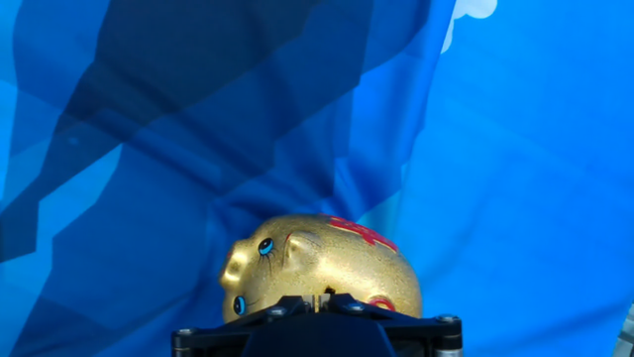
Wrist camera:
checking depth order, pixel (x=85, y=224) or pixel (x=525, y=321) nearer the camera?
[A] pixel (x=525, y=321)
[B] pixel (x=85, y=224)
[B] pixel (x=85, y=224)
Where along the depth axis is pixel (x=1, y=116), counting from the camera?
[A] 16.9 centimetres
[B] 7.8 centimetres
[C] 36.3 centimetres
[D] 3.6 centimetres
[C] 36.3 centimetres
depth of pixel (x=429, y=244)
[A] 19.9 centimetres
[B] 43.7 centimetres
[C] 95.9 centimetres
[B] 43.7 centimetres
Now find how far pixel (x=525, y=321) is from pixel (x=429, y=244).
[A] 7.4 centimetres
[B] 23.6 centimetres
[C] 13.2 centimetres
[C] 13.2 centimetres
